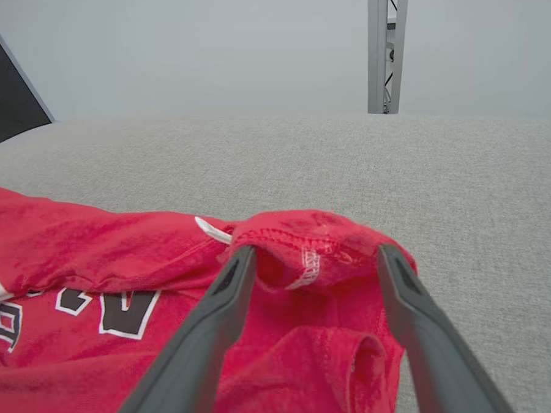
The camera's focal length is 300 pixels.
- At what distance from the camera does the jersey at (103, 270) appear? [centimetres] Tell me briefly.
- From the lens, the jersey at (103, 270) is about 19.8 cm away.
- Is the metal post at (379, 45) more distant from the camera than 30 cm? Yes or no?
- Yes.
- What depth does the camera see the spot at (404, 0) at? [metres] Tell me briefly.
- Seen from the camera, the spot at (404, 0) lies at a depth of 0.537 m.
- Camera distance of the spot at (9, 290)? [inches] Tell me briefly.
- The distance from the camera to the spot at (9, 290) is 8.0 in.
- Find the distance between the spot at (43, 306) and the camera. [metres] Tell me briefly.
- In this image, the depth of the spot at (43, 306) is roughly 0.202 m.
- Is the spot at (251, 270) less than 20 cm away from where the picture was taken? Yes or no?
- Yes.
